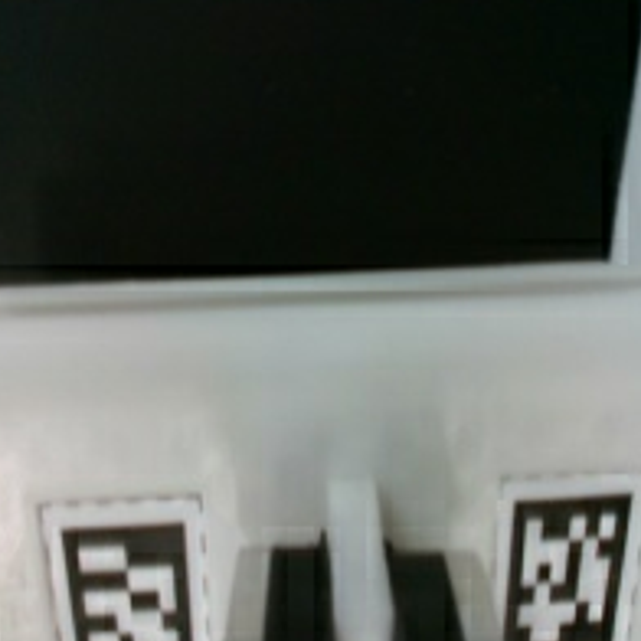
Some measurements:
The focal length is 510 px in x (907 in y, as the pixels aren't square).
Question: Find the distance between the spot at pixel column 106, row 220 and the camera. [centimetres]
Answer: The spot at pixel column 106, row 220 sits about 9.3 centimetres away.

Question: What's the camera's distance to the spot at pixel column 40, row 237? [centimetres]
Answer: Somewhere near 9.3 centimetres.

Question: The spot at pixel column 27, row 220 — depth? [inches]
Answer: It's roughly 3.6 inches from the lens.

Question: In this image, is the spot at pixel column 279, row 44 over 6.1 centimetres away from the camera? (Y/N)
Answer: Y

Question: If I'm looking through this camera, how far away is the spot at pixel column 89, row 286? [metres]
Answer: Its depth is about 0.096 metres.

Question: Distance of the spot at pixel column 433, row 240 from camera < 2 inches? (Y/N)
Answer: N

